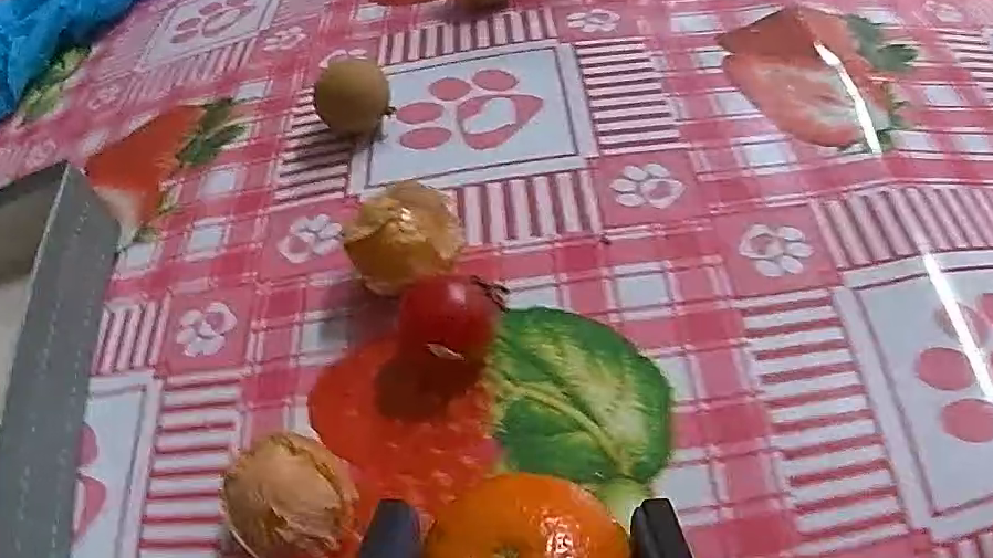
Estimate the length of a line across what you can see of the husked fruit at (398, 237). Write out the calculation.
Real span ≈ 2.8 cm
Opposite edges: (349, 259), (455, 213)
Span in pixels = √((455 − 349)² + (259 − 213)²) = 116 px
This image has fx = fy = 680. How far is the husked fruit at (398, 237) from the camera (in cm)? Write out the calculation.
Depth = focal length × real span / span in pixels = 680 × 2.8 / 116 = 16.4 cm
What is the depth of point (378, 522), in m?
0.11
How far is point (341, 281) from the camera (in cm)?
18.2
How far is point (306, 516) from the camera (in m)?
0.13
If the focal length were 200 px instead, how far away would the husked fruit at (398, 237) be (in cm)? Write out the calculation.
Depth = focal length × real span / span in pixels = 200 × 2.8 / 116 = 4.8 cm
